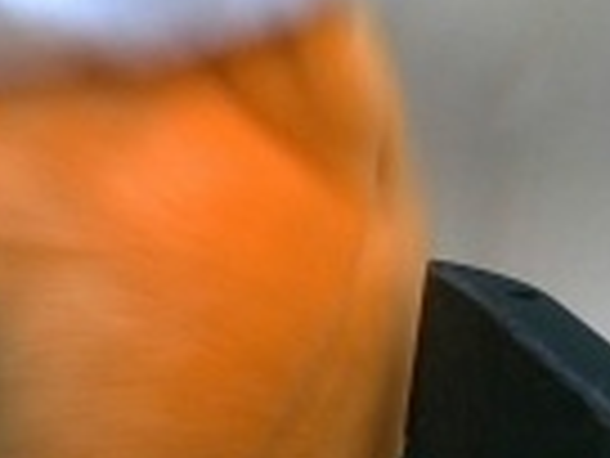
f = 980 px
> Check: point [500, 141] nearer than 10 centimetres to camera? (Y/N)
N
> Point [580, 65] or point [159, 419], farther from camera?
point [580, 65]
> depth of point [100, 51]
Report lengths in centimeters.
11.4
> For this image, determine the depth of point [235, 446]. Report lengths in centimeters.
8.6
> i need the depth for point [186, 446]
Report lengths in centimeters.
8.5
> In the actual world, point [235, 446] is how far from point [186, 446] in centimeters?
0.4
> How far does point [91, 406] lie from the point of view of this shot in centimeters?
8.5
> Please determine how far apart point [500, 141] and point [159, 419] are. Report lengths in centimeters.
21.1
